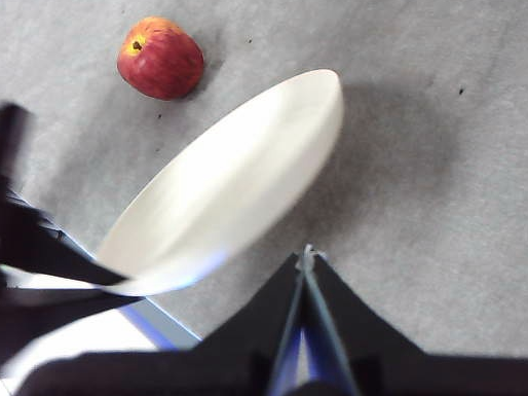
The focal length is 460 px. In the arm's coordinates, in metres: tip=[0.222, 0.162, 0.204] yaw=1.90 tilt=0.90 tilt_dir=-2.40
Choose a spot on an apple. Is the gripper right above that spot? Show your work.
Apple: at (159, 59)
Going straight down, the gripper lands at: (444, 331)
Error right in the picture ~ -0.212 m
Error up in the picture ~ 0.233 m
Picture right, in the arm's axes = (cos(yaw), sin(yaw)) = (cos(1.90), sin(1.90)) = (-0.323, 0.946)
Picture up, in the arm's axes = (-sin(yaw), cos(yaw)) = (-0.946, -0.323)
Move = error right * picture right + error up * picture up = -0.212 * (-0.323, 0.946) + 0.233 * (-0.946, -0.323) = (-0.152, -0.276) m
Target = tip + move = (0.222, 0.162) + (-0.152, -0.276) = (0.070, -0.114) m
Length of the move = sqrt((-0.152)**2 + (-0.276)**2) = 0.315 m
Lined up (within 0.02 m)? 0.315 >= 0.02, so no
